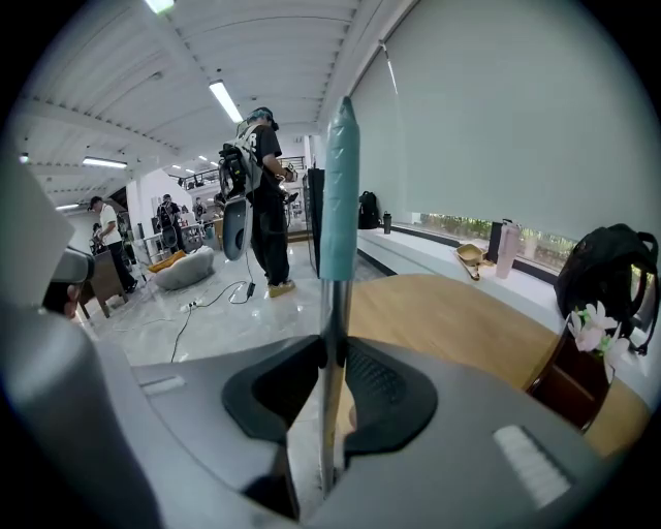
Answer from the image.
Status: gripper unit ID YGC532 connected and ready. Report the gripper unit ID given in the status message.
The gripper unit ID is YGC532.
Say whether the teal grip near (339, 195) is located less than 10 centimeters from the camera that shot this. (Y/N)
Y
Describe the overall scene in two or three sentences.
A gripper is in the foreground of a bright indoor room with a white ceiling, strip lights and a shiny pale floor. Several people stand in the background, one of them wearing a backpack and a cap. On the right are a wooden surface and a long window ledge with a black backpack, a pink bottle and other items on it.
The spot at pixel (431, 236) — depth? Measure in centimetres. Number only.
119.0
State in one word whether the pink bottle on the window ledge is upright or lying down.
Upright
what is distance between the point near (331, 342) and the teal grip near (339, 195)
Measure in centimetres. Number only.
9.1
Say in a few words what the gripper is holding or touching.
A metal rod with a teal covering.
